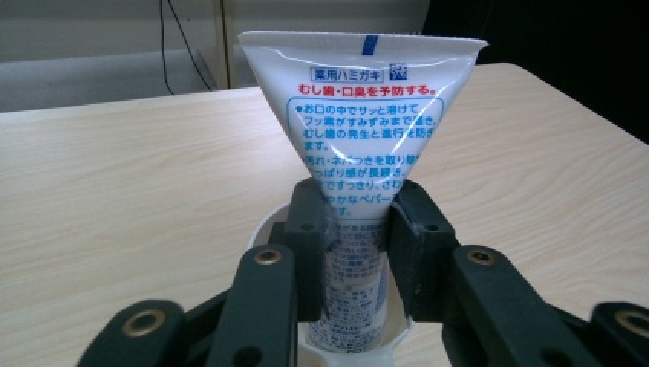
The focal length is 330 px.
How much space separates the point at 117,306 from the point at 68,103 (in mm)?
1337

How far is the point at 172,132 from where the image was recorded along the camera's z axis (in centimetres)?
32.5

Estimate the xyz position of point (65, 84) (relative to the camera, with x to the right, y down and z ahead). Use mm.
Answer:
(-918, -350, 1164)

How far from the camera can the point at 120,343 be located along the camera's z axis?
2.03 inches

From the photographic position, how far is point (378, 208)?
0.09 meters

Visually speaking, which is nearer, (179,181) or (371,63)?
(371,63)

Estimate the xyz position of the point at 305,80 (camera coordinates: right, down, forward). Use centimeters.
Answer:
(-0.5, -2.7, 8.6)

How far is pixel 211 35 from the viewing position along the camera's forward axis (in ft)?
4.17

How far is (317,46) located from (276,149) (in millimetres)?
249

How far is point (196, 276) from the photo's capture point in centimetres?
22.7

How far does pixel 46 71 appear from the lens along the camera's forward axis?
3.656 ft

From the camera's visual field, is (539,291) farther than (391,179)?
Yes

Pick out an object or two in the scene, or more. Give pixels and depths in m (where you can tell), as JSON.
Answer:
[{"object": "white toothpaste tube", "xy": [360, 130], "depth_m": 0.087}, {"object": "white cup", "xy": [388, 340]}]

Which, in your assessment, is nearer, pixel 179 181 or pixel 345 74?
pixel 345 74

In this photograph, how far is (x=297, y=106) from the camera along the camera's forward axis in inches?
3.41

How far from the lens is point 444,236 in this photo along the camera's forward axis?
7.6 centimetres

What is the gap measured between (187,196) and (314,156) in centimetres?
21.6

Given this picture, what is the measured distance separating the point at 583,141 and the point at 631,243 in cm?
16.4
